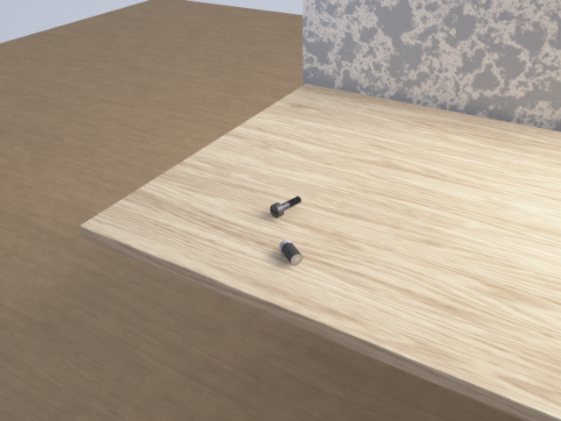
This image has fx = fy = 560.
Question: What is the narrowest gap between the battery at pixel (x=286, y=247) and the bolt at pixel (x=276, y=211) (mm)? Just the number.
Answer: 102

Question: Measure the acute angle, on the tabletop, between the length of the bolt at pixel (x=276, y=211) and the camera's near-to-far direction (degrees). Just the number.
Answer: 48

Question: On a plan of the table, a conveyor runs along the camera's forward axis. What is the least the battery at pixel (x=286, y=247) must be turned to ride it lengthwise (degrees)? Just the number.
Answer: 24

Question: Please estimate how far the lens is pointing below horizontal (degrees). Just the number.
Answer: 33

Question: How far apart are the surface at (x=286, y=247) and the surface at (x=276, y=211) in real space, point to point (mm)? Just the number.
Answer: 134

